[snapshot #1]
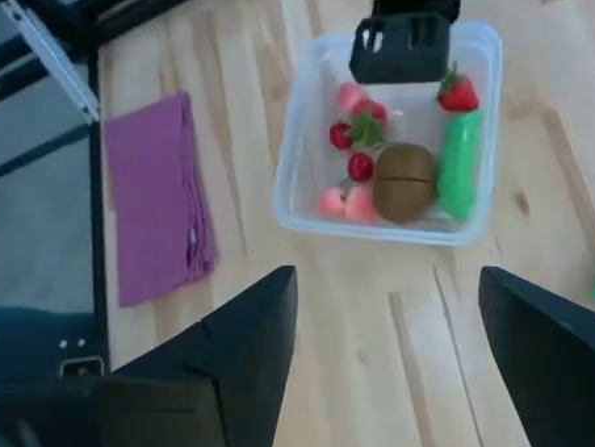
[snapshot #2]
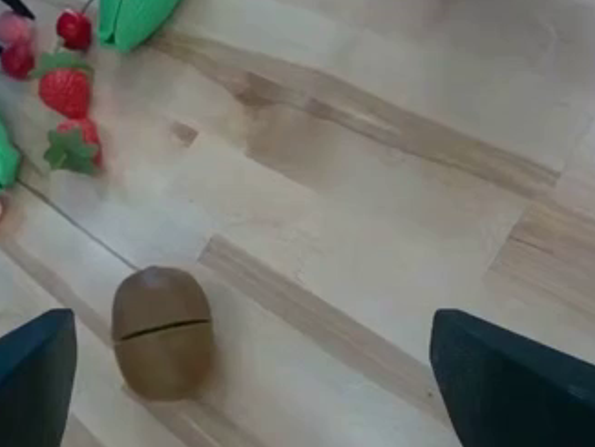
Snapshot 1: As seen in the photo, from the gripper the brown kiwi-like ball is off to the right.
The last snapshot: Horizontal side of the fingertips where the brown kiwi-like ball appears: left
